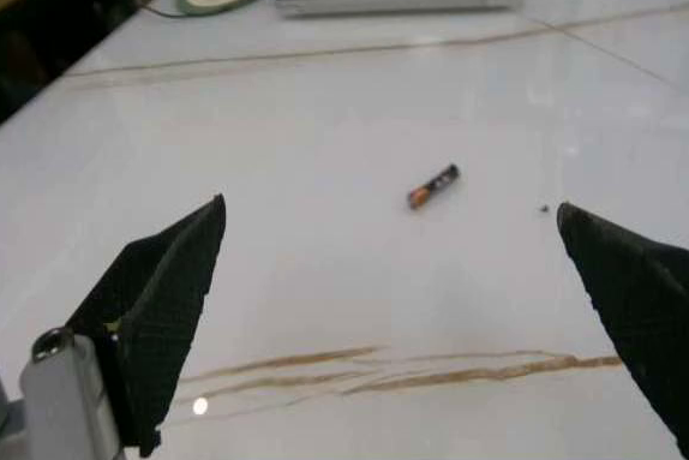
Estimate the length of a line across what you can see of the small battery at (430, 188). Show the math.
Physical size ≈ 4.3 cm
Edge pixels: (408, 204), (459, 169)
Apparent size = √((459 − 408)² + (204 − 169)²) = 62 px
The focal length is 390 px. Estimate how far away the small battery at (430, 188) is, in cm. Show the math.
Distance from the camera = focal length × physical size ÷ apparent size = 390 × 4.3 ÷ 62 = 27.0 cm
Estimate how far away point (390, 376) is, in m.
0.214
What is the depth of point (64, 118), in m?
0.479
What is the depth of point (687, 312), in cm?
7.3
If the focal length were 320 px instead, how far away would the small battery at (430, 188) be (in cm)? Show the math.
Distance from the camera = focal length × physical size ÷ apparent size = 320 × 4.3 ÷ 62 = 22.2 cm
